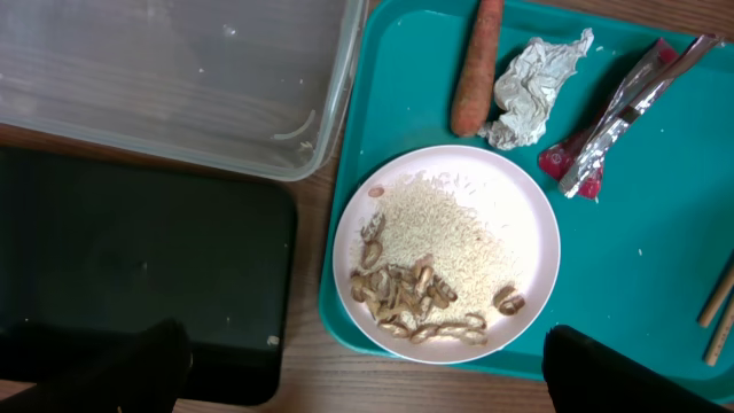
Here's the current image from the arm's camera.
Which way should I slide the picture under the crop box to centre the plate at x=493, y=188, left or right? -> left
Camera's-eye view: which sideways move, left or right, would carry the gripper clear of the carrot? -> left
